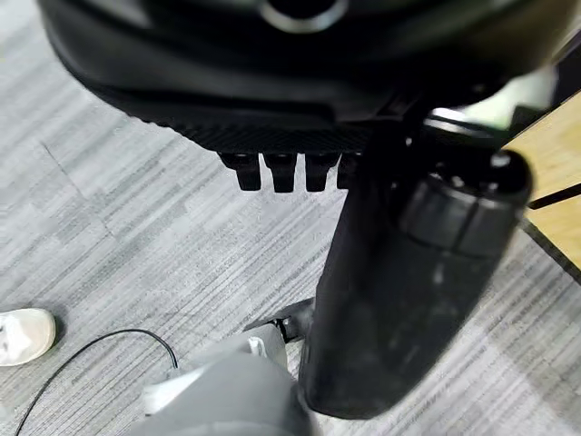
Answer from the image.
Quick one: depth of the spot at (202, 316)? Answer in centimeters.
58.2cm
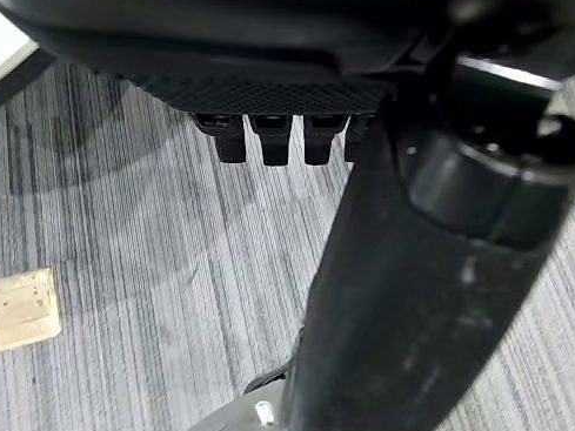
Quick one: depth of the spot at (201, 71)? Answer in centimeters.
6.1cm
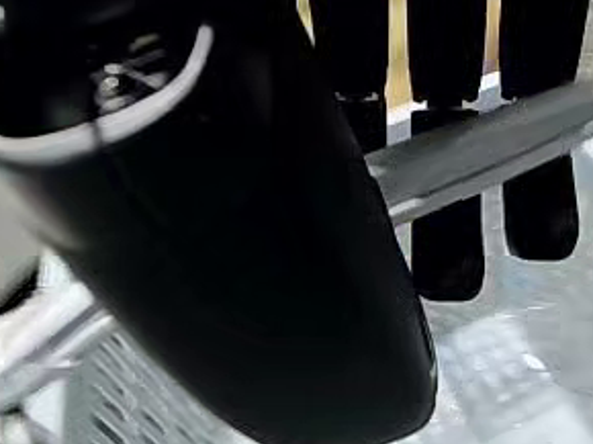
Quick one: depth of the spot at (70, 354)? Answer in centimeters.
15.3cm
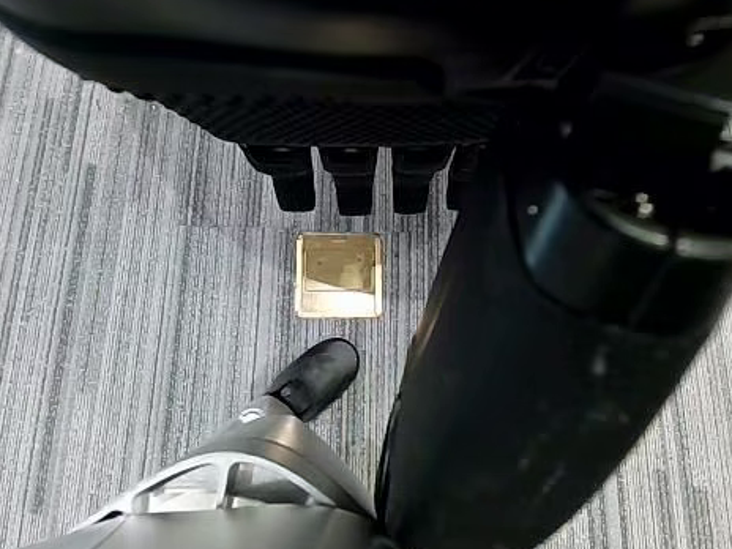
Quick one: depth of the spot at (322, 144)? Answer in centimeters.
8.1cm
